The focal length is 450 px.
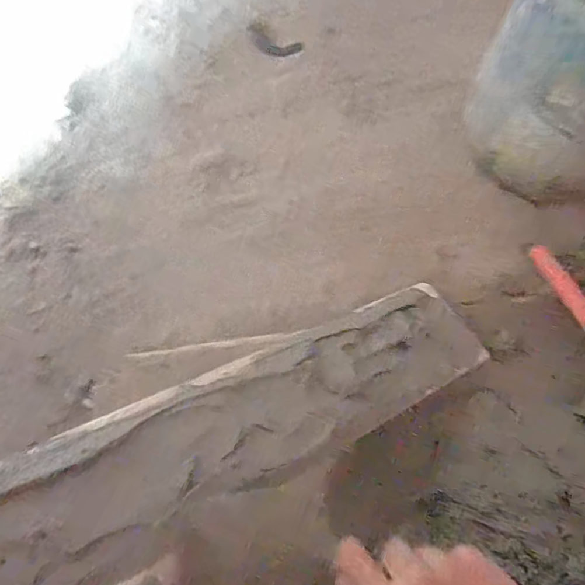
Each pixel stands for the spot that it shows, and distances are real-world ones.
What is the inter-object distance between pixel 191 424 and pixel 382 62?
590 millimetres

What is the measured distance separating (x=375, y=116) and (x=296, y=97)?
4.85 inches

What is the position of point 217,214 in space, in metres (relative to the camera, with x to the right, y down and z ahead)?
(-0.106, -0.110, 0.637)

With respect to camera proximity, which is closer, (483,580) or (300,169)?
(483,580)

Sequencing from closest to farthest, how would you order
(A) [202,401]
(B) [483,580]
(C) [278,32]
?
(B) [483,580]
(A) [202,401]
(C) [278,32]

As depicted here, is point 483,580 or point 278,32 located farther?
point 278,32

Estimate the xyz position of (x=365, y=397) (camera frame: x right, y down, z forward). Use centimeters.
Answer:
(7.7, 11.2, 48.0)

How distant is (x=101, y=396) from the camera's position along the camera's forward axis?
1.819 ft

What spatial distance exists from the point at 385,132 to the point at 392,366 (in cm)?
36.5

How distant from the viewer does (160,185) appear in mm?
636

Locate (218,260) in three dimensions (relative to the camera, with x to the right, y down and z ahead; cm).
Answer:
(-10.2, -4.4, 62.4)

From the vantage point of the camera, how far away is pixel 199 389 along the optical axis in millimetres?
447

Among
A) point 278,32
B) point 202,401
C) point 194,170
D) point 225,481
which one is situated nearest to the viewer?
point 225,481

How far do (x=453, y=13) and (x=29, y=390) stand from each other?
2.590ft

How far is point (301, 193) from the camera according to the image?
25.34 inches

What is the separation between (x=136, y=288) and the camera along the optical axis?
1.979ft

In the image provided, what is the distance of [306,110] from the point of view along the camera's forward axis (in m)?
0.680

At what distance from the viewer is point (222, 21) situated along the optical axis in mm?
727

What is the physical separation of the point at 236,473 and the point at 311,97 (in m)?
0.543

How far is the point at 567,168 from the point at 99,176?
0.617 meters

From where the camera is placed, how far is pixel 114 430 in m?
0.395

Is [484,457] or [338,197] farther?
[338,197]

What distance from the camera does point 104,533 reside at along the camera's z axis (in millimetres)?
357
